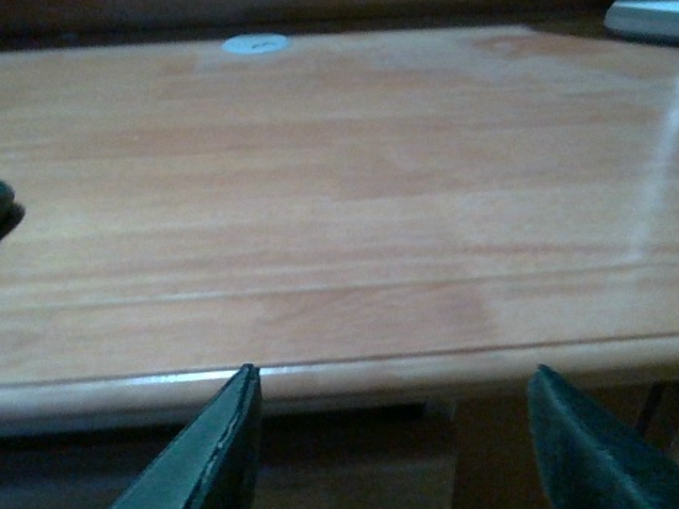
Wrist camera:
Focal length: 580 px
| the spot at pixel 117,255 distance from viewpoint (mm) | 274 |
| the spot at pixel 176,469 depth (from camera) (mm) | 73 |
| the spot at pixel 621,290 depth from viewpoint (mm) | 241 |
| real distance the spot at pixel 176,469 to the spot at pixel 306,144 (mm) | 330 |
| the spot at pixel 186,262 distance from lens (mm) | 266 |
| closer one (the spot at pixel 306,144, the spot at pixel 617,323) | spot at pixel 617,323 |
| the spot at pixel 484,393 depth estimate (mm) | 217 |
